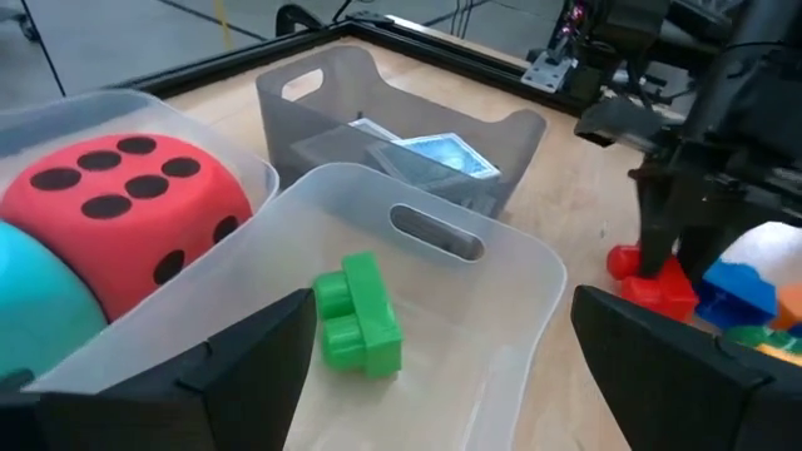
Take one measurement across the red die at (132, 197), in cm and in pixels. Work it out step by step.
Physical span ≈ 7.7 cm
Endpoints: (58, 255), (197, 148)
Span in the image = sqrt((197 - 58)^2 + (255 - 148)^2) = 175 px
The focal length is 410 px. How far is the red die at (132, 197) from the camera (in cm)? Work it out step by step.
Depth = focal length * physical span / span in the image = 410 * 7.7 / 175 = 18.0 cm
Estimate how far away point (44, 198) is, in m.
0.16
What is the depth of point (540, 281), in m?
0.21
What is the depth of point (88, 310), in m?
0.16
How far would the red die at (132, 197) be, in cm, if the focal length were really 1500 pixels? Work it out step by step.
Depth = focal length * physical span / span in the image = 1500 * 7.7 / 175 = 66.0 cm
